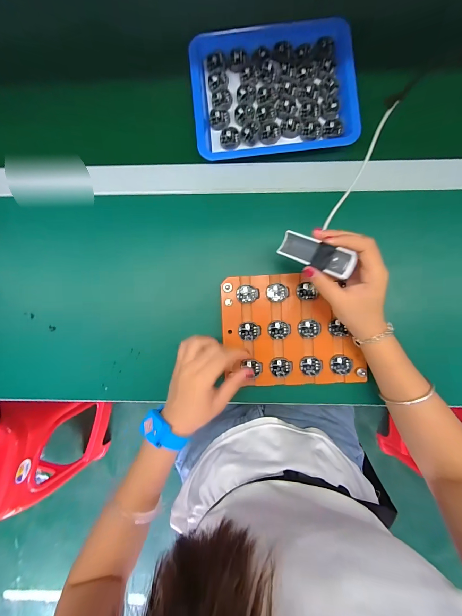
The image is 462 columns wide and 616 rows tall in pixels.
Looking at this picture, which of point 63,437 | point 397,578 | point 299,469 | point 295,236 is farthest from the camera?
point 63,437

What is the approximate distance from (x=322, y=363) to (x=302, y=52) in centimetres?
42.8

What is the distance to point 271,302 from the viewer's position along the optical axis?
0.375m

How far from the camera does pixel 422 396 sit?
1.043 ft

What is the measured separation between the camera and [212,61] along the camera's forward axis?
0.385 meters

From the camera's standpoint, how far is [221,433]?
0.446m

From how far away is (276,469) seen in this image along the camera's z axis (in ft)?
1.200

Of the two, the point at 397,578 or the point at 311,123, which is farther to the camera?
the point at 311,123

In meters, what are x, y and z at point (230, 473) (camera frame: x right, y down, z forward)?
(0.000, 0.227, 0.379)

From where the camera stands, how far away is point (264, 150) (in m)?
0.400

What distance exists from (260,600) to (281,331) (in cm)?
25.6

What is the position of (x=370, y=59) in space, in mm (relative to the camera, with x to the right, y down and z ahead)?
(669, -1189, 1324)

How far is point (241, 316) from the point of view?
1.243 feet

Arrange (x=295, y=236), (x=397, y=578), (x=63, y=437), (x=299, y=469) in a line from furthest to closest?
(x=63, y=437), (x=299, y=469), (x=295, y=236), (x=397, y=578)

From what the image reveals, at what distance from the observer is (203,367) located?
0.318 meters

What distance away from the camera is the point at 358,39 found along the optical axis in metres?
1.303

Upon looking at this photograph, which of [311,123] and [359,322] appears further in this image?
[311,123]

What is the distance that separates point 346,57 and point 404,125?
157.3 cm

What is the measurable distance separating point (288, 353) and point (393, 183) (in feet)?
3.422

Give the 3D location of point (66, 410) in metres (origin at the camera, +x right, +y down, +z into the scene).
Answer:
(-0.460, 0.285, 0.773)

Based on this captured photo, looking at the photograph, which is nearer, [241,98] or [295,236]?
[295,236]

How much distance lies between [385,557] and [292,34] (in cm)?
58.5

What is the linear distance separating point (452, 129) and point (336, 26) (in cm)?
159.4
